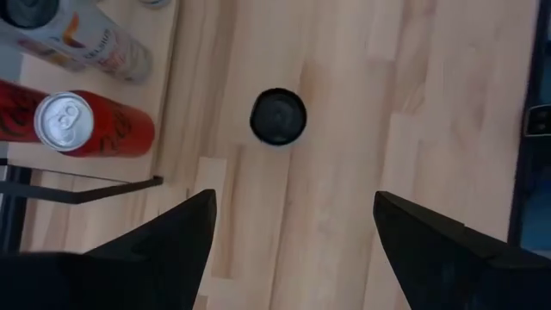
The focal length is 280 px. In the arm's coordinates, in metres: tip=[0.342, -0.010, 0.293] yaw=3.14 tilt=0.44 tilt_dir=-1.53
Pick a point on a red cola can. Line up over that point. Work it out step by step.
Red cola can: at (89, 126)
Spot straight below the gripper: (289, 188)
Gap right in the picture ~ -0.181 m
Gap up in the picture ~ 0.060 m
Picture right, in the arm's axes = (cos(yaw), sin(yaw)) = (cos(3.14), sin(3.14)) = (-1.000, 0.002)
Picture up, in the arm's axes = (-sin(yaw), cos(yaw)) = (-0.002, -1.000)
Move = gap right * picture right + gap up * picture up = -0.181 * (-1.000, 0.002) + 0.060 * (-0.002, -1.000) = (0.181, -0.060) m
Target = tip + move = (0.342, -0.010) + (0.181, -0.060) = (0.523, -0.070) m
Distance to move = sqrt(0.181**2 + (-0.060)**2) = 0.191 m
Lined up to begin with (within 0.02 m)? 0.191 >= 0.02, so no
